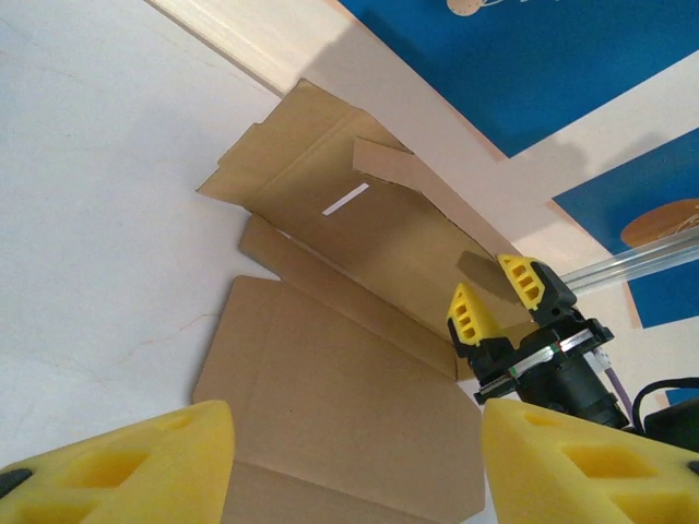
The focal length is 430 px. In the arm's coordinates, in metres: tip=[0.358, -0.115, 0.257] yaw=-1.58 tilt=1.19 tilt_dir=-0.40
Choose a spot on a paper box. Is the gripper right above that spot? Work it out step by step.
Paper box: at (333, 365)
Where the gripper would land: (65, 493)
Gap right in the picture ≈ 0.191 m
Gap up in the picture ≈ 0.120 m
Picture right, in the arm's axes = (cos(yaw), sin(yaw)) = (cos(-1.58), sin(-1.58)) = (-0.009, -1.000)
Picture up, in the arm's axes = (-sin(yaw), cos(yaw)) = (1.000, -0.009)
Move = gap right × picture right + gap up × picture up = 0.191 × (-0.009, -1.000) + 0.120 × (1.000, -0.009) = (0.118, -0.192) m
Goal = tip + move = (0.358, -0.115) + (0.118, -0.192) = (0.476, -0.307) m
Distance to move = √(0.118² + (-0.192)²) = 0.225 m
Lined up (within 0.02 m)? 0.225 ≥ 0.02, so no
